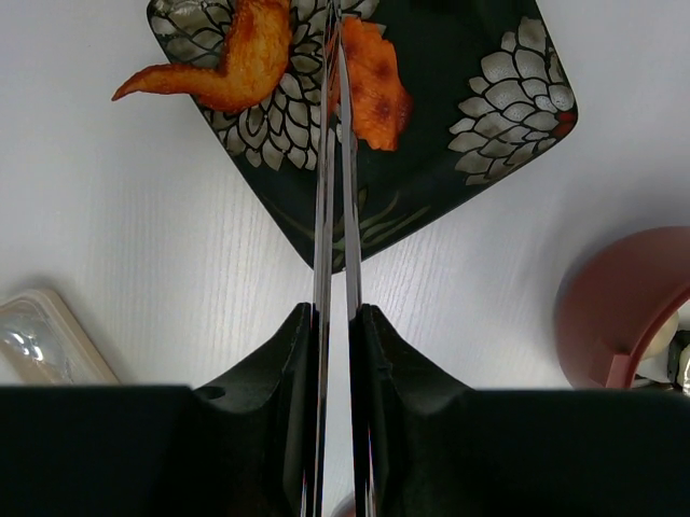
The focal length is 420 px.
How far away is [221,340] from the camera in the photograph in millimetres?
307

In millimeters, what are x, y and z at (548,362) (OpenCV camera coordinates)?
(152, 76, 315)

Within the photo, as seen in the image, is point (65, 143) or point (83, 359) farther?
point (83, 359)

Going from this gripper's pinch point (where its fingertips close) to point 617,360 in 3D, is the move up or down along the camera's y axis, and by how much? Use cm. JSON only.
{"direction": "down", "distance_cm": 3.1}

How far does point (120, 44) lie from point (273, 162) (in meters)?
0.116

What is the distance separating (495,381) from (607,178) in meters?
0.165

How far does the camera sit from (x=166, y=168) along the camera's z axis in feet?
0.897

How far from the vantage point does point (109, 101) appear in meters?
0.262

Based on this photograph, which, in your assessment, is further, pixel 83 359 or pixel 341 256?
pixel 83 359

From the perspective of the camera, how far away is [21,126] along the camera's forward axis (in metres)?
0.265

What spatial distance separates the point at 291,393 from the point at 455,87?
0.229 meters

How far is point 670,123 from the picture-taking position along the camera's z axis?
0.890 ft

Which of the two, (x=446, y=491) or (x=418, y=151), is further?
(x=418, y=151)

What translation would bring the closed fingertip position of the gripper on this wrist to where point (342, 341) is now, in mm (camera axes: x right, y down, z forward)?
(-1, 39, 160)

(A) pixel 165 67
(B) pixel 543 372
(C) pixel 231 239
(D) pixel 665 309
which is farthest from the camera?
(B) pixel 543 372

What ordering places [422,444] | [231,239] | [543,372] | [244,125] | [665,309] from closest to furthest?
[422,444] < [665,309] < [244,125] < [231,239] < [543,372]

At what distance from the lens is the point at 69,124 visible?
26.5 cm

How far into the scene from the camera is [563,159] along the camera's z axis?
0.908ft

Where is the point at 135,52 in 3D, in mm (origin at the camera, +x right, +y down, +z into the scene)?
(-129, -128, 254)

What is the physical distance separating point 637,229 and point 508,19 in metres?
0.168

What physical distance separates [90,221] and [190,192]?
0.072m

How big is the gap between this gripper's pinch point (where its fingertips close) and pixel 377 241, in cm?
12.5

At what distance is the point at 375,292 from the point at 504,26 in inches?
7.21

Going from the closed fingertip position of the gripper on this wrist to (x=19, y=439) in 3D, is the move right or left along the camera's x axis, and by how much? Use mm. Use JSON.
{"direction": "left", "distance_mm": 23}

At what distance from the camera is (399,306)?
0.302 metres

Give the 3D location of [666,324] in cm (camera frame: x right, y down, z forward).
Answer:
(19.8, 3.9, 25.7)

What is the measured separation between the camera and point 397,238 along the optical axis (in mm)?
265
